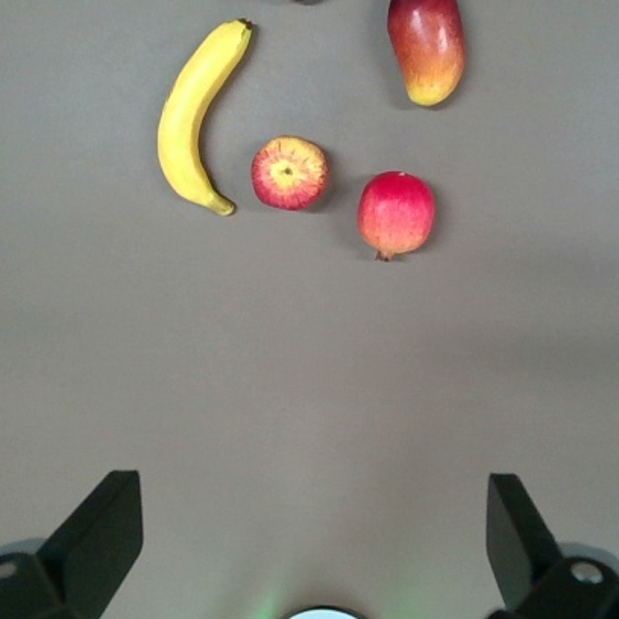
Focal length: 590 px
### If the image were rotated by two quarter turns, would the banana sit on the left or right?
Right

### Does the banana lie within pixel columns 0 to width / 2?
Yes

